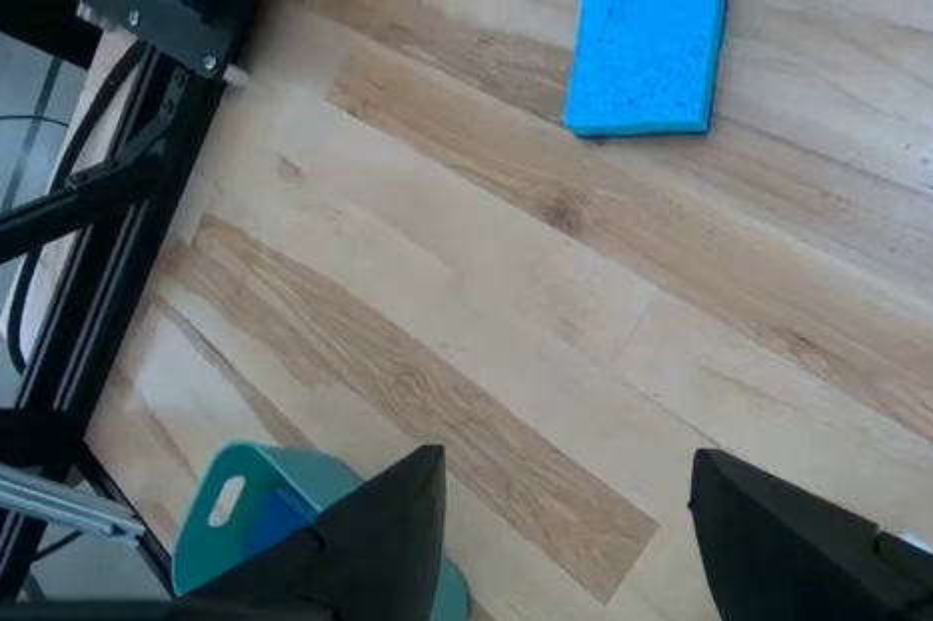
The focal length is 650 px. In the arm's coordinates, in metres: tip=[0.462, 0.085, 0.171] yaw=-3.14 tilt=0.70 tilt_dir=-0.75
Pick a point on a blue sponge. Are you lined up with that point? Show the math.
Blue sponge: pixel (650, 40)
Going straight down, the gripper lands at: (769, 446)
Error right in the picture ≈ -0.040 m
Error up in the picture ≈ 0.174 m
Picture right, in the arm's axes = (cos(yaw), sin(yaw)) = (cos(-3.14), sin(-3.14)) = (-1.000, -0.002)
Picture up, in the arm's axes = (-sin(yaw), cos(yaw)) = (0.002, -1.000)
Move = error right × picture right + error up × picture up = -0.040 × (-1.000, -0.002) + 0.174 × (0.002, -1.000) = (0.040, -0.174) m
Target = tip + move = (0.462, 0.085) + (0.040, -0.174) = (0.502, -0.089) m
Distance to move = √(0.040² + (-0.174)²) = 0.179 m
Lined up (within 0.02 m)? 0.179 ≥ 0.02, so no
